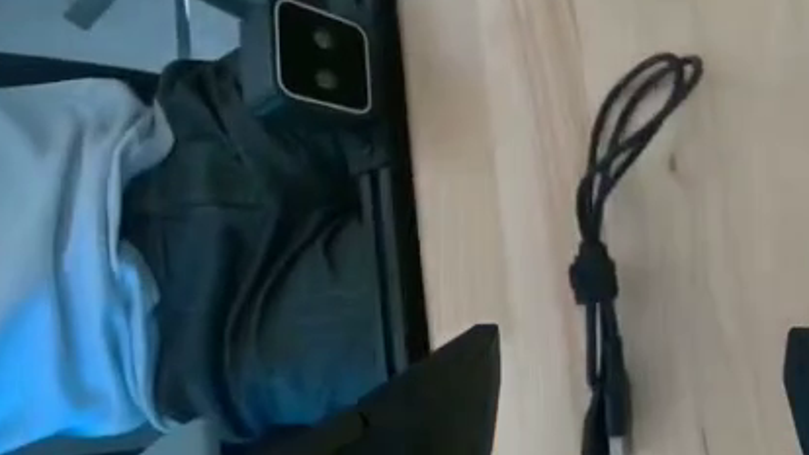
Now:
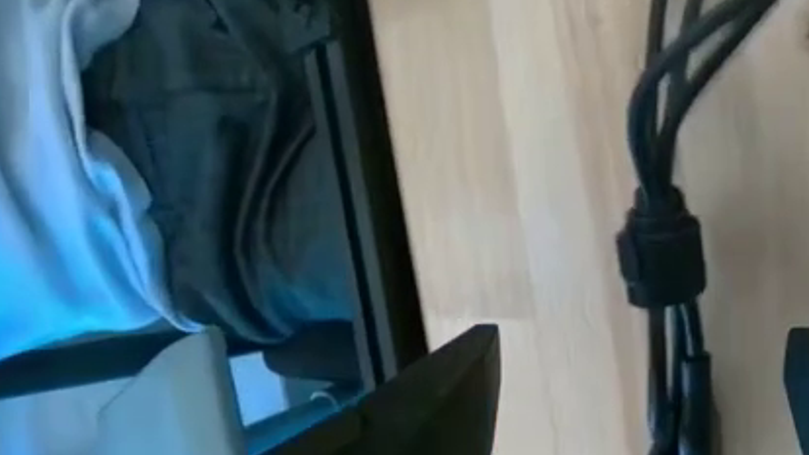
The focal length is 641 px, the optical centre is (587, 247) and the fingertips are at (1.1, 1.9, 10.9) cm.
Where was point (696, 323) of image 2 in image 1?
[614, 319]
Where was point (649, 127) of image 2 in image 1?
[588, 202]
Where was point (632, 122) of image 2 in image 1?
[577, 207]
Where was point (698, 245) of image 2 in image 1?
[613, 277]
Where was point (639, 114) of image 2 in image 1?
[583, 194]
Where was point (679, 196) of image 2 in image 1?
[603, 248]
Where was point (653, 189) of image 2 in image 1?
[589, 241]
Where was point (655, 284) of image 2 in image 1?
[590, 291]
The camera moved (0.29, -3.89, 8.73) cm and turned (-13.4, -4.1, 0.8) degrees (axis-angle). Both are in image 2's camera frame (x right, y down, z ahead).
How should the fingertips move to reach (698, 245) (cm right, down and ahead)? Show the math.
In image 1: (613, 277)
Lens distortion: small
Without the rotation = (613, 277) rotated by (13.4, 4.1, -0.8) degrees = (660, 125)
Parallax in y = 125 - 245 = -120 px
Pixels from centre = 125 - 247 = -122 px
Depth = (focal length · move down - pixels from centre · move ahead) / parallax = (641 · (-3.89) - (-122) · 8.73) / (-120) = (-2493.49 - (-1065.06)) / (-120) = -1428.43 / (-120) = 11.9 cm
Right of the camera = (x - centre x) · depth / focal length = (698 - 587) · 11.9 / 641 = 2.1 cm
Down from the camera = (y - centre y) · depth / focal length = (245 - 247) · 11.9 / 641 = 0.0 cm
Offset = (right, down, depth) - fingertips = (2.1, 0.0, 11.9) - (1.1, 1.9, 10.9) = (1.0, -1.9, 1.0) cm
Is that point where the fingertips would close? maybe
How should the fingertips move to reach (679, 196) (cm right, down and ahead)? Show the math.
In image 1: (603, 248)
Lens distortion: small
Without the rotation = (603, 248) rotated by (13.4, 4.1, -0.8) degrees = (649, 94)
Parallax in y = 94 - 196 = -102 px
Pixels from centre = 94 - 247 = -153 px
Depth = (focal length · move down - pixels from centre · move ahead) / parallax = (641 · (-3.89) - (-153) · 8.73) / (-102) = (-2493.49 - (-1335.69)) / (-102) = -1157.8 / (-102) = 11.4 cm
Right of the camera = (x - centre x) · depth / focal length = (679 - 587) · 11.4 / 641 = 1.6 cm
Down from the camera = (y - centre y) · depth / focal length = (196 - 247) · 11.4 / 641 = -0.9 cm
Offset = (right, down, depth) - fingertips = (1.6, -0.9, 11.4) - (1.1, 1.9, 10.9) = (0.5, -2.8, 0.5) cm
Is that point where the fingertips would close? no
